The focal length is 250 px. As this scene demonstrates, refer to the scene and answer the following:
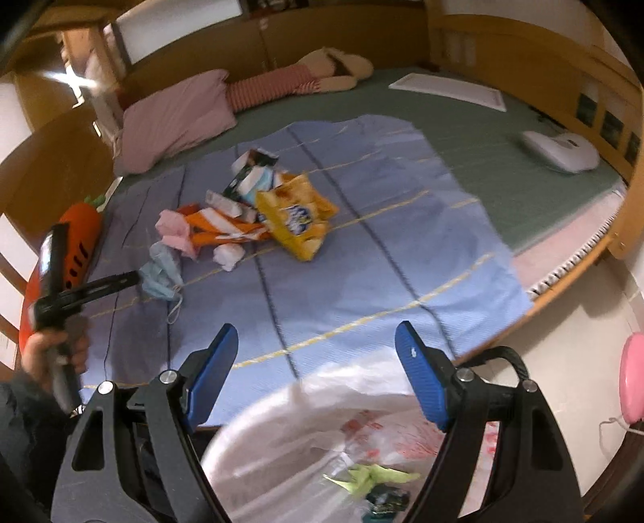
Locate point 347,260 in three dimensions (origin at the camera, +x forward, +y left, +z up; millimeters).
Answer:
(324, -38, 2)

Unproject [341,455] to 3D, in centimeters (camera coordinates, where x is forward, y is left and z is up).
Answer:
(18.1, -2.2, -18.4)

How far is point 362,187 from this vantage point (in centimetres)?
40.9

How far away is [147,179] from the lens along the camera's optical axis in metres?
0.693

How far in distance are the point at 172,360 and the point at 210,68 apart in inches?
55.99

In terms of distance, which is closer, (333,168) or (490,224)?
(490,224)

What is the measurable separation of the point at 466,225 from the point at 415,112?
508mm

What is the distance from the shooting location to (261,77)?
33.91 inches

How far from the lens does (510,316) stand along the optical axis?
22.8cm

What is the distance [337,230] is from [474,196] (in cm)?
24.2

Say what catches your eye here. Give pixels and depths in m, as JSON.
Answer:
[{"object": "yellow snack bag", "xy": [296, 215], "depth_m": 0.316}, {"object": "striped plush", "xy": [306, 77], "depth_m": 0.861}, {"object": "white plastic trash bag", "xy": [306, 443], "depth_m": 0.187}, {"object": "mask", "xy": [161, 274], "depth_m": 0.329}, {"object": "white board", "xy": [447, 91], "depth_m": 0.756}]

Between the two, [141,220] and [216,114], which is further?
[216,114]

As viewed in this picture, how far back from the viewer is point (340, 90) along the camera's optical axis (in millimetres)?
848

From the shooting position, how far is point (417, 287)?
28.0 centimetres

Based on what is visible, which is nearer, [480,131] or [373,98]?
[480,131]

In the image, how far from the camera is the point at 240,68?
39.41 inches

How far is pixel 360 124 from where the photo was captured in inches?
22.59

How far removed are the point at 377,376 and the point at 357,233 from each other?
0.741ft
